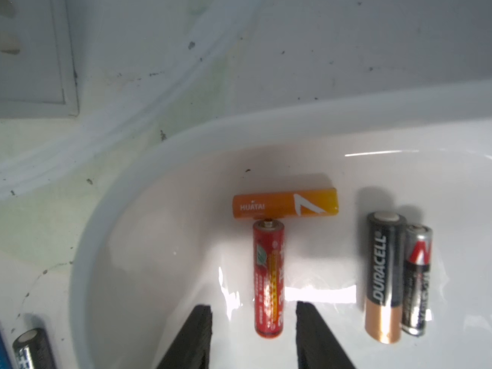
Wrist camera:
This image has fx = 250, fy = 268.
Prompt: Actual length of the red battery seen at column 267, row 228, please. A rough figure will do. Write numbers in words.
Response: five centimetres

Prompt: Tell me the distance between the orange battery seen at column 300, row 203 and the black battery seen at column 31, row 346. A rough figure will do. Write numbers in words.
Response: seventeen centimetres

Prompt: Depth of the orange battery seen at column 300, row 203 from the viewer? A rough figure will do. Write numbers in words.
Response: eleven centimetres

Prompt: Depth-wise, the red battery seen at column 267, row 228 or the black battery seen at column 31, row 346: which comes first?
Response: the red battery

